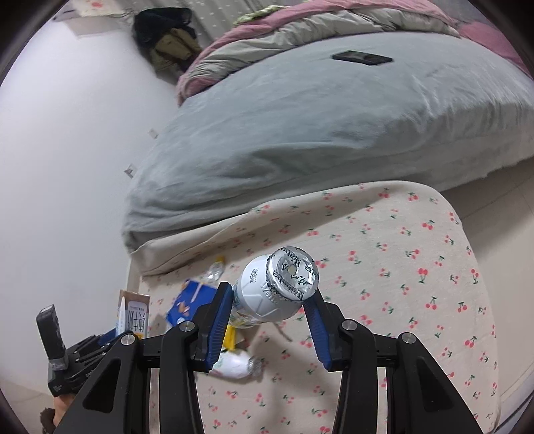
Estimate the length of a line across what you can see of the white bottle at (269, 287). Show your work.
True span ≈ 3.6 cm
Opposite edges: (258, 256), (282, 320)
Apparent span = sqrt((282 - 258)^2 + (320 - 256)^2) = 68 px
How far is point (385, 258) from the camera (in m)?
0.21
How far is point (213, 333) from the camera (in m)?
0.07
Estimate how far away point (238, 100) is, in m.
0.38
